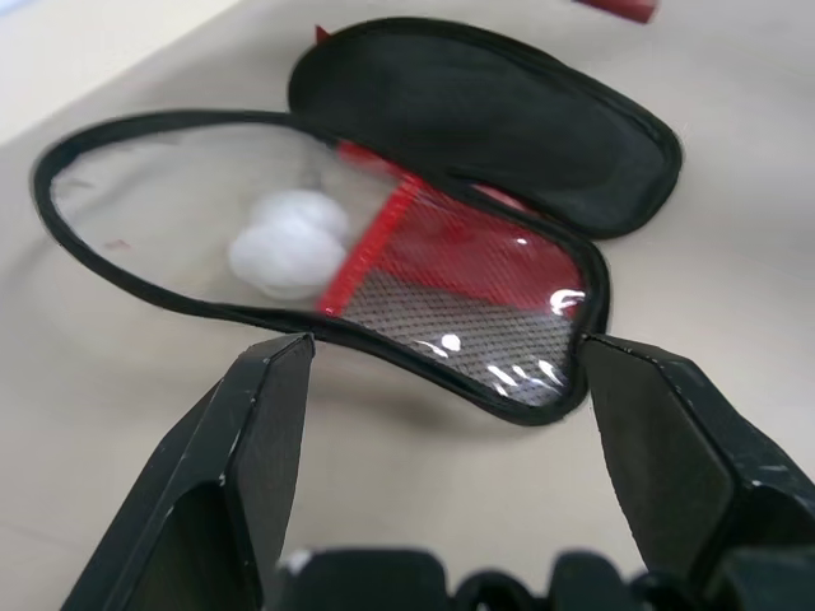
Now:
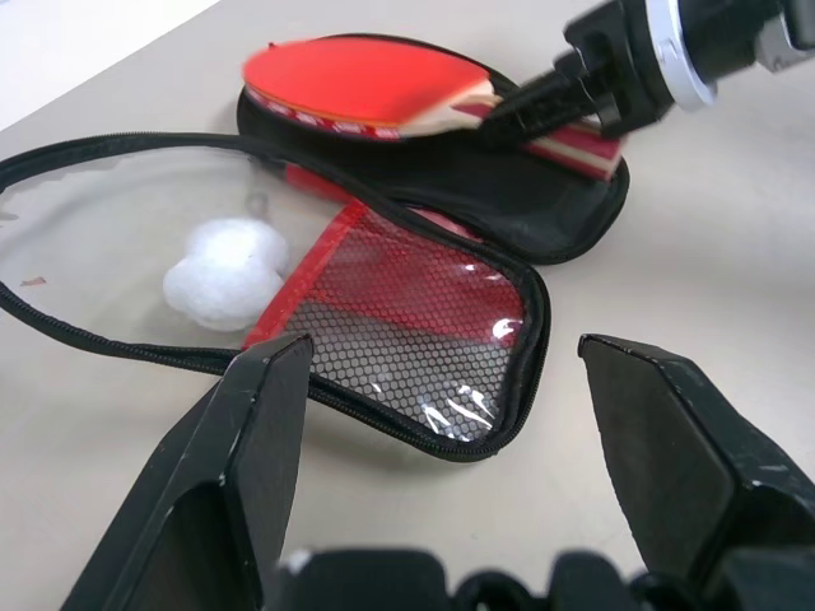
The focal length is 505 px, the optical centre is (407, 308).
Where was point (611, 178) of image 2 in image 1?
[664, 154]
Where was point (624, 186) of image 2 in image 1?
[681, 162]
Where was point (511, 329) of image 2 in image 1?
[571, 300]
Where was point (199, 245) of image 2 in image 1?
[265, 215]
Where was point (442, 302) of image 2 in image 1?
[503, 273]
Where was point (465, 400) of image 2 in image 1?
[531, 367]
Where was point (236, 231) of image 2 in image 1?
[298, 203]
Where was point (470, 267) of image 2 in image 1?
[528, 240]
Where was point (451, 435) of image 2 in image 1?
[519, 400]
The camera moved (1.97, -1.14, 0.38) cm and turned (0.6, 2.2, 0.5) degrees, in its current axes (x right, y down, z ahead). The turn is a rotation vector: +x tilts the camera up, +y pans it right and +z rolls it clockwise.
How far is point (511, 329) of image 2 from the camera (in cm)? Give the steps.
Match in image 1: (571, 300)
Lens distortion: small
Without the rotation = (571, 300) rotated by (-0.6, -2.2, -0.5) degrees = (550, 304)
Shift in x = 550 - 511 = 39 px
Pixels from centre = 550 - 407 = 143 px
Depth = (focal length * move right - pixels from centre * move ahead) / shift = (505 * 1.97 - 143 * 0.38) / 39 = (994.85 - 54.34) / 39 = 940.51 / 39 = 24.1 cm
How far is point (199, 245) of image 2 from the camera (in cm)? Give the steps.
Match in image 1: (265, 215)
Lens distortion: small
Without the rotation = (265, 215) rotated by (-0.6, -2.2, -0.5) degrees = (243, 221)
Shift in x = 243 - 199 = 44 px
Pixels from centre = 243 - 407 = -164 px
Depth = (focal length * move right - pixels from centre * move ahead) / shift = (505 * 1.97 - (-164) * 0.38) / 44 = (994.85 - (-62.32)) / 44 = 1057.17 / 44 = 24.0 cm
